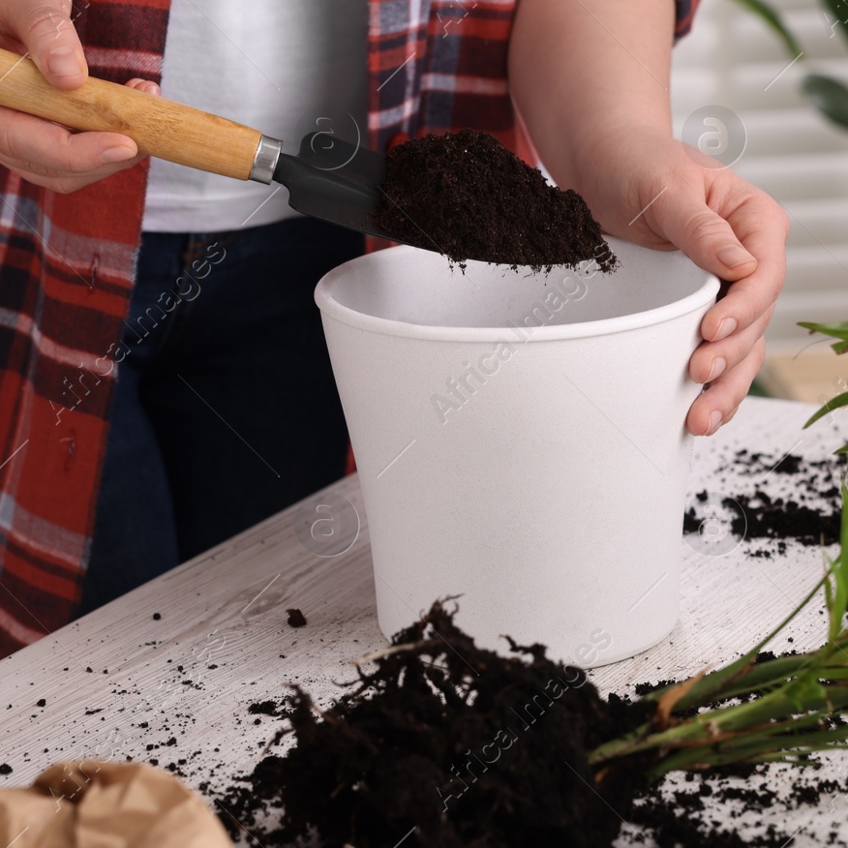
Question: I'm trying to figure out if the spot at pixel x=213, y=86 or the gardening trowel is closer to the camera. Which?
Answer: the gardening trowel

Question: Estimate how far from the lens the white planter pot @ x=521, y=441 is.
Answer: ~772 millimeters

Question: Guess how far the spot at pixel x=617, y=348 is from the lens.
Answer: ~762 millimeters

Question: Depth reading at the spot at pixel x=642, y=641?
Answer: ~825 millimeters

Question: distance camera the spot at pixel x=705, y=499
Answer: ~956 millimeters

